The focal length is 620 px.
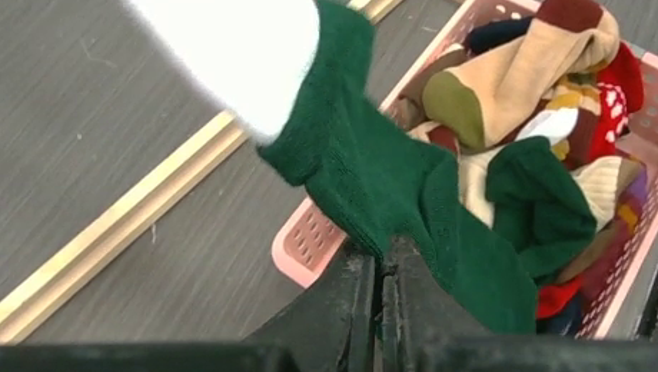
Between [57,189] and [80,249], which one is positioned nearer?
[80,249]

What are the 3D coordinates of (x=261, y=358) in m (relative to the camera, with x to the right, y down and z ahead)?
(-0.004, 0.010, 0.037)

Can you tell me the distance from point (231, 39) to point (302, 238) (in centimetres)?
34.1

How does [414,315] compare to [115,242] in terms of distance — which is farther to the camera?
[115,242]

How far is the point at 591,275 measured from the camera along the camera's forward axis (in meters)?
0.394

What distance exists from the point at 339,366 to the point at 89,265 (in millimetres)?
463

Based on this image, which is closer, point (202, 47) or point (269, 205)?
point (202, 47)

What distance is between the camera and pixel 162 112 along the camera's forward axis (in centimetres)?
57.6

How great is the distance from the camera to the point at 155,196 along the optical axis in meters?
0.507

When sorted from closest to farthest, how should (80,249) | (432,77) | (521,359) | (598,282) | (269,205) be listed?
(521,359), (598,282), (432,77), (80,249), (269,205)

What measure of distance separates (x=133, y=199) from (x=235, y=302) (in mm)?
111

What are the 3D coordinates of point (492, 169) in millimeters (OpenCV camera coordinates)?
(113, -11, 417)

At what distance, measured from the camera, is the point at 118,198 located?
53.8 centimetres

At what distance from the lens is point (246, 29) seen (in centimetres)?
11.0

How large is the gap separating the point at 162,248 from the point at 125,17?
0.260 meters

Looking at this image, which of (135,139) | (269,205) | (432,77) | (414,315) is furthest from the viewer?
(135,139)

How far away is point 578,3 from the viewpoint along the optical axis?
43.1 centimetres

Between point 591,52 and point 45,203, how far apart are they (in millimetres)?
455

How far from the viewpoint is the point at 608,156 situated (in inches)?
16.75

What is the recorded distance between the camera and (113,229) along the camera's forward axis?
1.601 feet

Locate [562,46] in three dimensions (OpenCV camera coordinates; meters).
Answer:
(0.168, -0.100, 0.428)

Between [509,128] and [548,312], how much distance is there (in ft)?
0.434

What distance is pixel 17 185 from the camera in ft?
1.821
